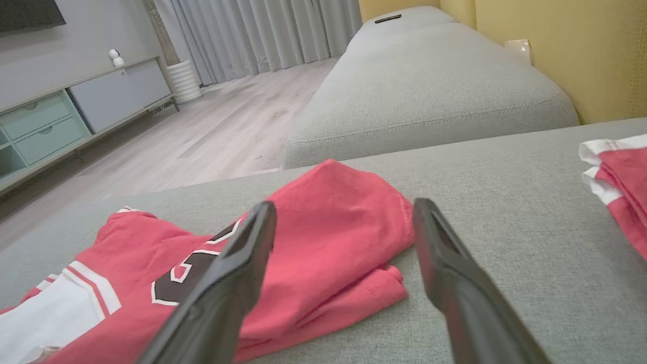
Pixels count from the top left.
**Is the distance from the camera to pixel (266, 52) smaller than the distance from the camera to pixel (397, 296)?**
Nope.

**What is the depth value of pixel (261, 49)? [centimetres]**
384.4 centimetres.

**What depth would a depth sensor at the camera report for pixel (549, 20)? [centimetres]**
Approximately 66.8 centimetres.

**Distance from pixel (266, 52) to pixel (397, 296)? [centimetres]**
Roughly 398.6 centimetres.

